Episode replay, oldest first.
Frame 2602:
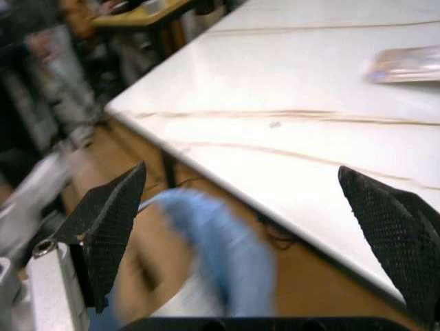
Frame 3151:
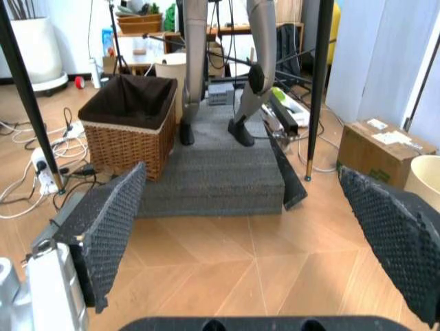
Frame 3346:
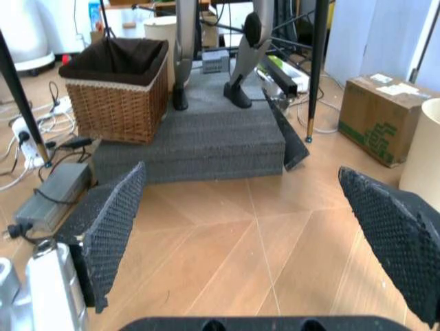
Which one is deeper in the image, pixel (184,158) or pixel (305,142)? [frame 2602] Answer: pixel (184,158)
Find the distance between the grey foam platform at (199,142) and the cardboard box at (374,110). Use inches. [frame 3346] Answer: 29.5
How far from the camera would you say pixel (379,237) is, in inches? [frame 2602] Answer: 3.5
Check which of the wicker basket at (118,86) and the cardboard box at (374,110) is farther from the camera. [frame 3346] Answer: cardboard box
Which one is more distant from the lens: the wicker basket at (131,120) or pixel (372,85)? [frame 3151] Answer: pixel (372,85)
